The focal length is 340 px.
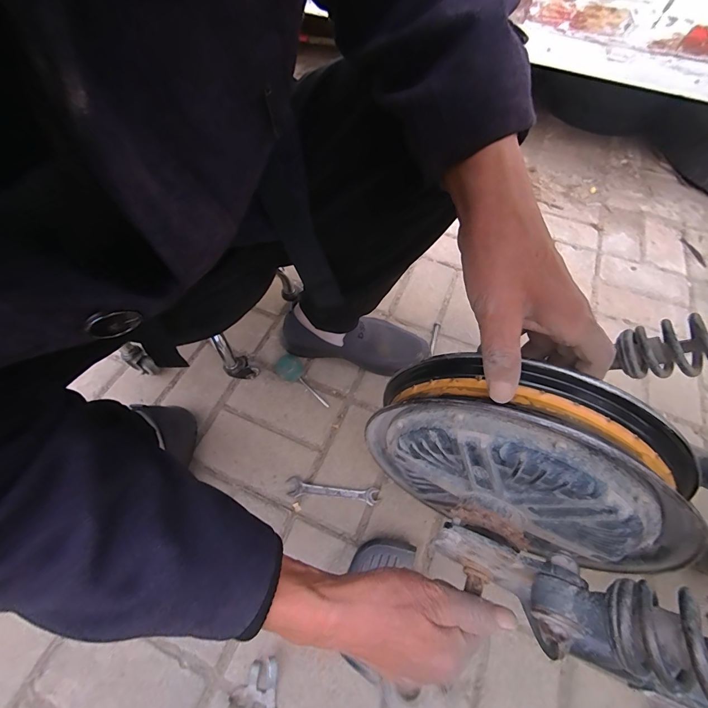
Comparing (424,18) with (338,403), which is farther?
(338,403)

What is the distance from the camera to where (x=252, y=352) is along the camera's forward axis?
2.177 ft

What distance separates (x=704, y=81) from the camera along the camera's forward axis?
2.352 ft

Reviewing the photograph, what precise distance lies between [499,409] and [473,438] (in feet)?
0.095

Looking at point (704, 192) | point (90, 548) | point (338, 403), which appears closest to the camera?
point (90, 548)

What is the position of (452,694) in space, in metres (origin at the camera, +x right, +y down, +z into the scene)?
(0.121, 0.418, 0.418)

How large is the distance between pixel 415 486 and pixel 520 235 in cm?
27.7

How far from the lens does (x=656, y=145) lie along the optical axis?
3.498 ft

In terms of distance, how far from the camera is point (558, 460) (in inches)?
9.03

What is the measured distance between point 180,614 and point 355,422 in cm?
40.8

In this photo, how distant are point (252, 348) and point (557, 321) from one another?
1.857 feet

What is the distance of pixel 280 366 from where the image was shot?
0.601 meters

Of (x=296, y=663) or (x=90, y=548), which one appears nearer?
(x=90, y=548)

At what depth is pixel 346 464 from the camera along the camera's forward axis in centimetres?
55.0

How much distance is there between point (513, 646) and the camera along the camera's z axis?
44.8cm

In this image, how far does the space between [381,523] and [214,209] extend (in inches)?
18.80

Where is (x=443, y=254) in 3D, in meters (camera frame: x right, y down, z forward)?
(0.215, -0.239, 0.817)

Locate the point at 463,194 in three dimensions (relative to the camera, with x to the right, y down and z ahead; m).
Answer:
(0.068, -0.099, 0.212)

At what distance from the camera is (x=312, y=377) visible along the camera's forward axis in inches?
24.77

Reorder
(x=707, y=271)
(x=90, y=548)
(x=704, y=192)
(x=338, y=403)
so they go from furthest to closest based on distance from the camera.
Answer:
(x=704, y=192) → (x=707, y=271) → (x=338, y=403) → (x=90, y=548)

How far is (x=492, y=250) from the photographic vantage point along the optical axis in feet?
0.641

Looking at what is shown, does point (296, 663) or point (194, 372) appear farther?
point (194, 372)

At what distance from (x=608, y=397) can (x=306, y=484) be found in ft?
1.383
